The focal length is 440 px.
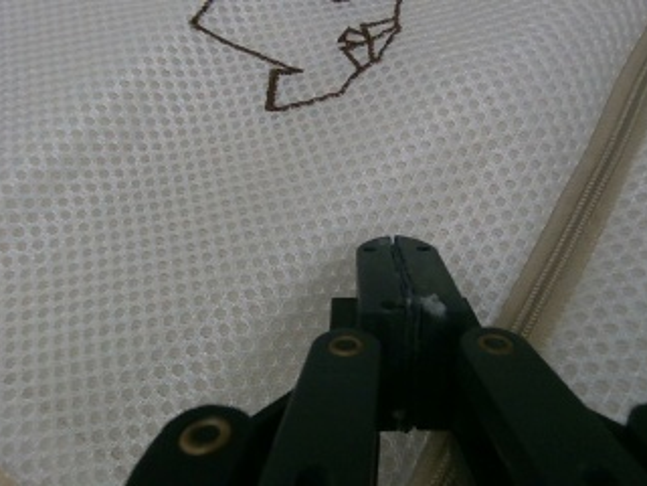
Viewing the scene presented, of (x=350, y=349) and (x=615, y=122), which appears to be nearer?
(x=350, y=349)

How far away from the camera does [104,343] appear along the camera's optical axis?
137mm

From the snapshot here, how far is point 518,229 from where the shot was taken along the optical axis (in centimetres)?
11.3

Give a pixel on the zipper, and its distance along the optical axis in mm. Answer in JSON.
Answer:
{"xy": [585, 203], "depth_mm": 122}

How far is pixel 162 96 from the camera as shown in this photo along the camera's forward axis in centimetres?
16.0

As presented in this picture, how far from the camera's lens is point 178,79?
162 mm

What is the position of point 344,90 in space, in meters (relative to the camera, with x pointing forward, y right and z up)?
(0.157, 0.008, 0.055)

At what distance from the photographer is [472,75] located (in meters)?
0.147

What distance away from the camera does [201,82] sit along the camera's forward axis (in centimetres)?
16.2

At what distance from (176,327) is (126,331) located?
0.051 ft

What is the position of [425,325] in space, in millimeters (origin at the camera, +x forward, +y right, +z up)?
(80, 19, -15)

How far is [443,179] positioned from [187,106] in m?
0.094

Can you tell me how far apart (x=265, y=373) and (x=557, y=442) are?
0.236 feet

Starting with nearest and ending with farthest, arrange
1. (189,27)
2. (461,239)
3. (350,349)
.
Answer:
(350,349) < (461,239) < (189,27)

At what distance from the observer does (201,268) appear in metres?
0.129

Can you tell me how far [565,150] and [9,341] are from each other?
0.183 m

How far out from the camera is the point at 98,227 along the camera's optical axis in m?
0.150
